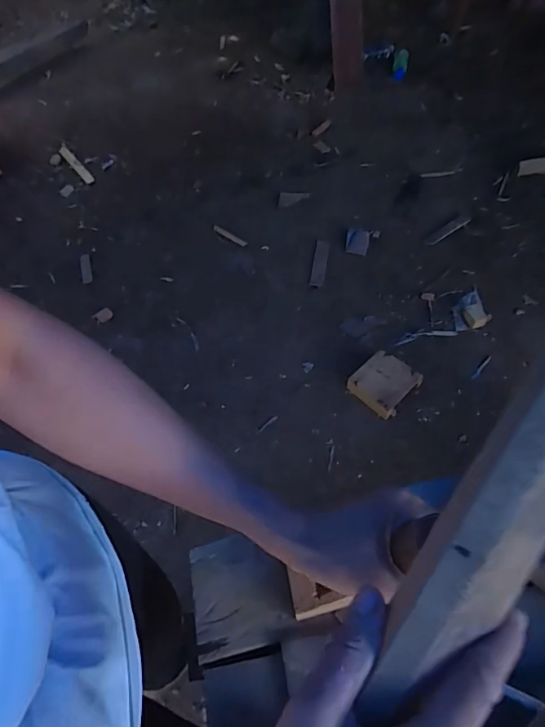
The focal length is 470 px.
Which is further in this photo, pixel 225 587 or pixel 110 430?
pixel 225 587

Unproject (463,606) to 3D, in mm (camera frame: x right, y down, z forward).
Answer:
(84, 108, 209)

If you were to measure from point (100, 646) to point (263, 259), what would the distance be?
4.856ft

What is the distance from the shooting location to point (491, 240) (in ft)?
5.501

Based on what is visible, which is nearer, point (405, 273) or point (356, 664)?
point (356, 664)

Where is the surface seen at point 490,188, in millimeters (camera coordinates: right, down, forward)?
(836, -670, 1804)

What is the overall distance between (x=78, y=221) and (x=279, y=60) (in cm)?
135.3

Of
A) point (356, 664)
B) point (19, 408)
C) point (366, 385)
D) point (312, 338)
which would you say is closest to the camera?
point (356, 664)

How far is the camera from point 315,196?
6.046 feet

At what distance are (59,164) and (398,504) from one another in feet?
7.295

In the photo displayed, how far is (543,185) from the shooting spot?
1788 mm

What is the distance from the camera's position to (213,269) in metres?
1.671

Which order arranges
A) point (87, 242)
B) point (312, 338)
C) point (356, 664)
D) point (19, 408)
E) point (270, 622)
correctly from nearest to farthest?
point (356, 664), point (19, 408), point (270, 622), point (312, 338), point (87, 242)

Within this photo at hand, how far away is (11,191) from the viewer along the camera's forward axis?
1937mm

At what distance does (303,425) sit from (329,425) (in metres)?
0.075

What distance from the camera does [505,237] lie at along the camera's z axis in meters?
1.674

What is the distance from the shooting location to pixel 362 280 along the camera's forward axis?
63.77 inches

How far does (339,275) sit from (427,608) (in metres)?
1.496

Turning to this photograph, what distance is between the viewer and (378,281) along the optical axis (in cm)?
161.4

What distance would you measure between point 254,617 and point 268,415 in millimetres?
894

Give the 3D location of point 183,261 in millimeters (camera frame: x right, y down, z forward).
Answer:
(-317, -364, 1688)

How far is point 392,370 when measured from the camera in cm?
133.9

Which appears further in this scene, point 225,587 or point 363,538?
point 225,587
